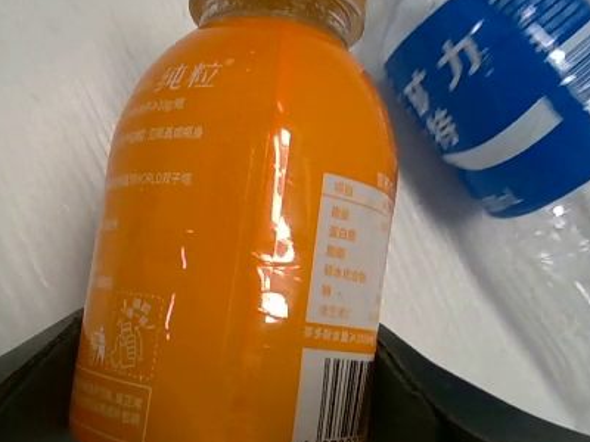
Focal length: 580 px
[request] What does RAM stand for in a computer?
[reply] Random access memory
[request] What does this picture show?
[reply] It shows a close-up of an orange bottle with Chinese text between black gripper parts, with another bottle lying nearby on a pale surface.
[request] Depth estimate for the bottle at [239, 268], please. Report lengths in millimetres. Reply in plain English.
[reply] The bottle at [239, 268] appears at a camera distance of 96 mm.
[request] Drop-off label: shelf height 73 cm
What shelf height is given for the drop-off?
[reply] 73 cm
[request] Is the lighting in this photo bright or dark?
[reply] Bright
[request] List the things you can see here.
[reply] An orange bottle, a clear bottle with a blue label, black gripper parts and a pale surface.
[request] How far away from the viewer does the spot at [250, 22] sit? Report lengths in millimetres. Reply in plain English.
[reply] The spot at [250, 22] lies at roughly 115 mm from the camera.
